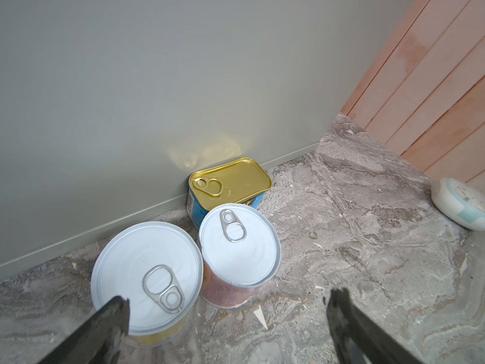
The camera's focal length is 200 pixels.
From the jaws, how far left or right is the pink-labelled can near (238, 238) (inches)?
Right by 0.5 inches
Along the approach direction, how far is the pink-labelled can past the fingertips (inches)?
3.3 inches
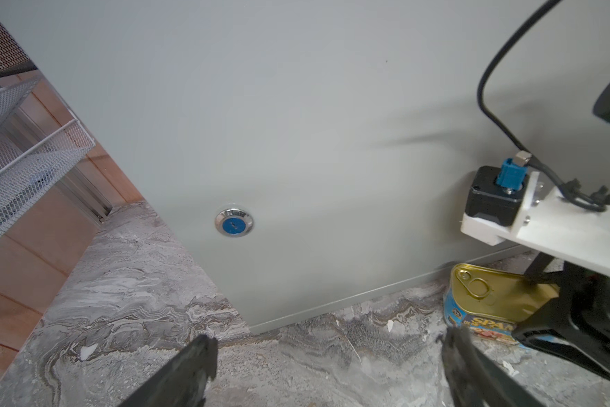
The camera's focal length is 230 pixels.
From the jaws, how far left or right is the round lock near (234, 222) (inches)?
Left by 2.5 inches
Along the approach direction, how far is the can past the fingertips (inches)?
4.2 inches
